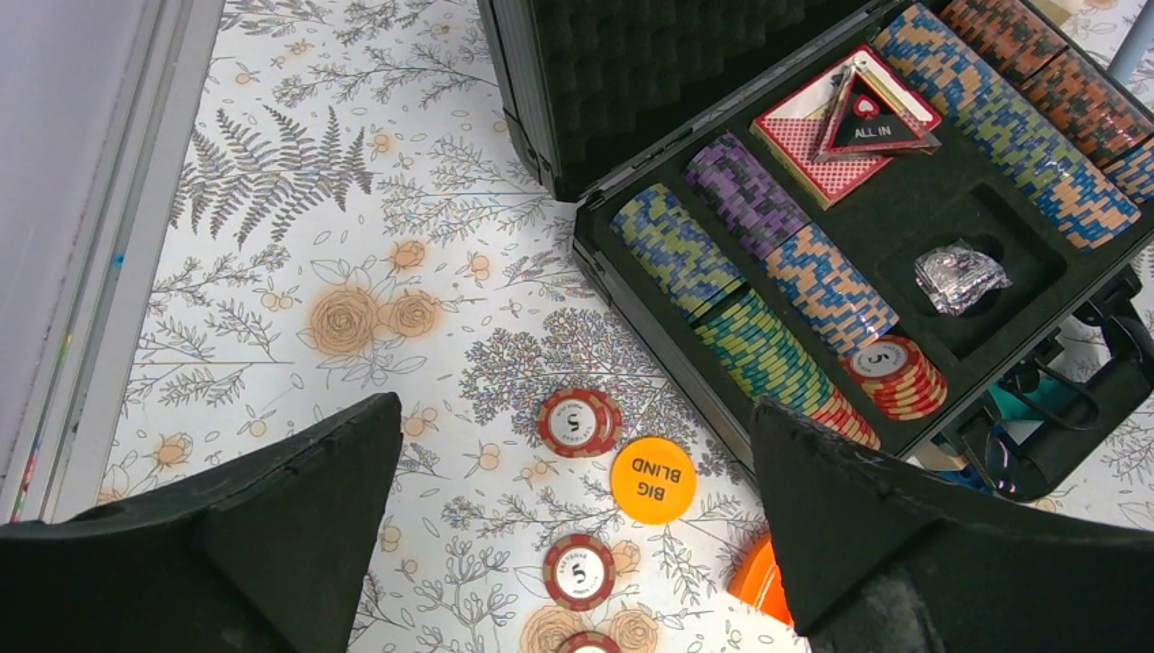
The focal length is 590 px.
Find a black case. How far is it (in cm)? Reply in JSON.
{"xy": [630, 78], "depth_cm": 30.0}
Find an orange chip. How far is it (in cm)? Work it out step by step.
Location: (655, 475)
Edges: (653, 437), (653, 524)
Size in pixels = 524 - 437 = 87 px
Physical size ≈ 4.8 cm
Depth = focal length * physical size / size in pixels = 590 * 4.8 / 87 = 32.6 cm
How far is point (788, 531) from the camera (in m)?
0.12
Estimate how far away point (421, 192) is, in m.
0.38
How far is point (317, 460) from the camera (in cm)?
10.1
